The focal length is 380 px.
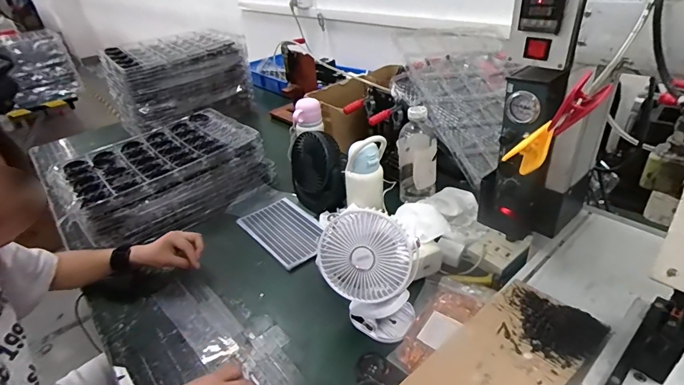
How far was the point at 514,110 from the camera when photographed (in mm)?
531

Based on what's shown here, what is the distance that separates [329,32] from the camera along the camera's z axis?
1648 millimetres

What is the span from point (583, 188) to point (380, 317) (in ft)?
1.232

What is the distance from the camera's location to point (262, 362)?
613 mm

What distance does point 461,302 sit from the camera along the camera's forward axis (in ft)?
2.118

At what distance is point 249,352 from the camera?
630 millimetres

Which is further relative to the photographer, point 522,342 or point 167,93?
point 167,93

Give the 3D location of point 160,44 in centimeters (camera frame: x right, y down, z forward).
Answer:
(-66.4, -54.2, 140.9)

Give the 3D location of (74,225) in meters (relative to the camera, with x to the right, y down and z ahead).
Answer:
(-0.544, 0.067, 0.781)

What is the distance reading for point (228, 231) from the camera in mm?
855

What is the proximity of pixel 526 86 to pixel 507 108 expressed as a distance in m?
0.038

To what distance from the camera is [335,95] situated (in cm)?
122.2

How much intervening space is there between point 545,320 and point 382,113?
59.4 cm

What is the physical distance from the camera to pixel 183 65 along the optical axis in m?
1.310

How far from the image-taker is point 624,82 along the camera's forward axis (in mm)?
918

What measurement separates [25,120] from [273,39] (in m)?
1.480

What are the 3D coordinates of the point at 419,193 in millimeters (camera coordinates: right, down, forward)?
(179, 1, 896)

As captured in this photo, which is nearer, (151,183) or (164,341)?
(164,341)

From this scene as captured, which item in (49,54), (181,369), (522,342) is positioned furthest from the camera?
(49,54)

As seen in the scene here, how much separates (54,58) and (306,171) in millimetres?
1836

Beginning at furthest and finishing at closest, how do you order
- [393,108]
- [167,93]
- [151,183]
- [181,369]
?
[167,93] → [393,108] → [151,183] → [181,369]

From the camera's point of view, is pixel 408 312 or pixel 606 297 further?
pixel 408 312

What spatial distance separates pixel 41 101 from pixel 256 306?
1987 mm
